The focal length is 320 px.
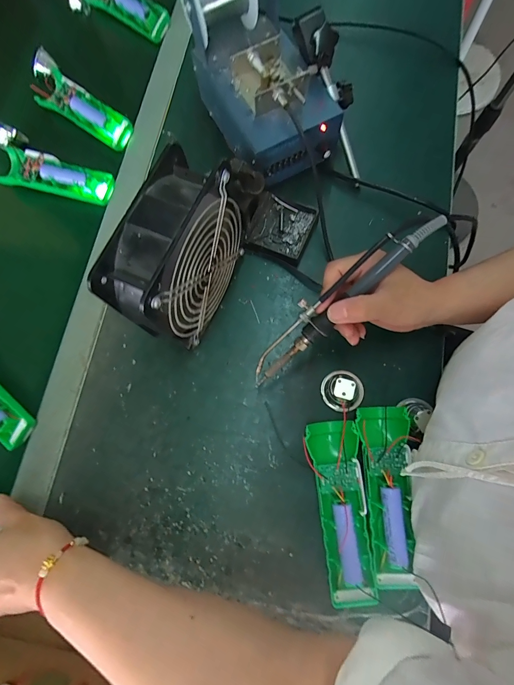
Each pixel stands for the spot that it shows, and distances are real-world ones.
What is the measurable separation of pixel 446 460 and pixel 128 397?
31.2cm

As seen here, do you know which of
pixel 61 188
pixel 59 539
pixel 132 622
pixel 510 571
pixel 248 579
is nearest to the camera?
pixel 510 571

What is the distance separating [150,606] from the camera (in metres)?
0.23

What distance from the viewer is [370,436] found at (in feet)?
1.11

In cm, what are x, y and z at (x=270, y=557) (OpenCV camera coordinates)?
(1.3, 21.3, 31.9)

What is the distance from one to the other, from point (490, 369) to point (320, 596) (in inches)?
10.13

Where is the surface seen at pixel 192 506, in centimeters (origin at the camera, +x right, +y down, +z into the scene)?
(-6.7, 17.0, 33.5)

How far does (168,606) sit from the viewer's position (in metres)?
0.22

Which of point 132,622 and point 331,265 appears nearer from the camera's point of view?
point 132,622

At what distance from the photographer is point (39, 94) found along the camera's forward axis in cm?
42.2

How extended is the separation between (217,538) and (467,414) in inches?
10.22

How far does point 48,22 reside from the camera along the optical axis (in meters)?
0.60

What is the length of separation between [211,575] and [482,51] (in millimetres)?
1526

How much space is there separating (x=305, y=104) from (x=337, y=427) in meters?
0.34

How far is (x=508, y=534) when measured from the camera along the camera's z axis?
189 millimetres

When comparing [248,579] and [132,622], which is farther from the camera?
[248,579]

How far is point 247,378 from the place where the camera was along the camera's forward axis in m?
0.36

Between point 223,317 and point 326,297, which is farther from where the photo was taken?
point 223,317

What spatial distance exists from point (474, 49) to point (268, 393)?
1371mm

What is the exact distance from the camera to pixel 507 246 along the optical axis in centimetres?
121.6

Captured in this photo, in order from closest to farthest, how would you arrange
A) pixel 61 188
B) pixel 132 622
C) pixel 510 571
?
pixel 510 571, pixel 132 622, pixel 61 188

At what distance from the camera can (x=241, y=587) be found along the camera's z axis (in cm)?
31.4

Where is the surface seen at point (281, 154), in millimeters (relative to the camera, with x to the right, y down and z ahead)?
(28, -212, 367)
